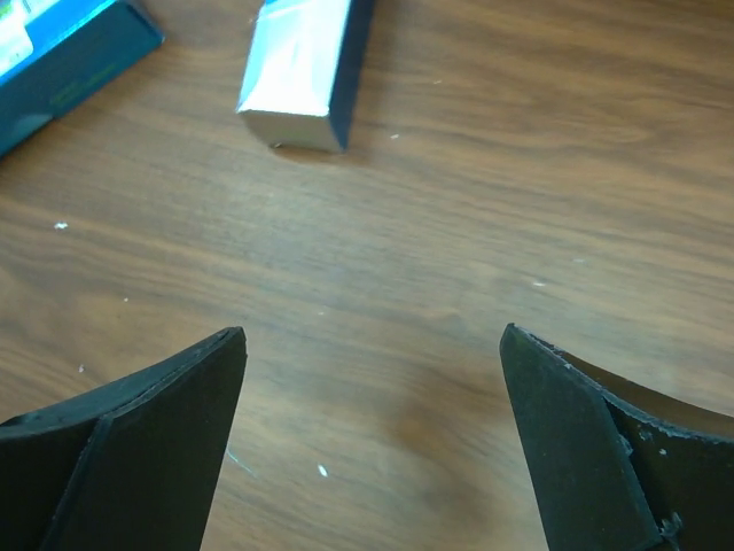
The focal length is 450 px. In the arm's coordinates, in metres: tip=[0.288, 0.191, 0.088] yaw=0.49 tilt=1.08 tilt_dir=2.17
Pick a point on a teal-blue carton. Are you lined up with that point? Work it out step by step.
Teal-blue carton: at (64, 48)
Where the gripper would land if it went straight down: (402, 348)
Offset right in the picture ≈ -0.180 m
Offset up in the picture ≈ 0.162 m
Picture right, in the arm's axes = (cos(yaw), sin(yaw)) = (cos(0.49), sin(0.49)) = (0.882, 0.471)
Picture up, in the arm's axes = (-sin(yaw), cos(yaw)) = (-0.471, 0.882)
Move = offset right * picture right + offset up * picture up = -0.180 * (0.882, 0.471) + 0.162 * (-0.471, 0.882) = (-0.235, 0.058) m
New position = tip + move = (0.288, 0.191) + (-0.235, 0.058) = (0.053, 0.249) m
Length of the move = sqrt((-0.235)^2 + 0.058^2) = 0.242 m
Lined up (within 0.02 m)? 0.242 >= 0.02, so no
